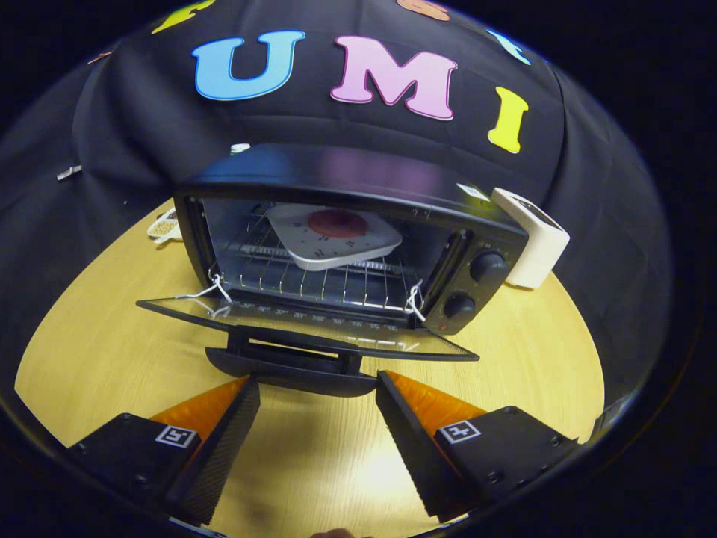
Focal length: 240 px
As far as I can tell, the white plate at (335, 245) is 0.321 metres from the camera.
As far as I can tell, the black toaster oven at (358, 179) is 0.202 metres from the camera.
As far as I can tell, the spot at pixel (353, 182) is 0.194 metres from the camera.
As far as I can tell, the spot at pixel (266, 217) is 0.357 metres from the camera.
As far as I can tell, the spot at pixel (313, 286) is 0.292 metres from the camera.
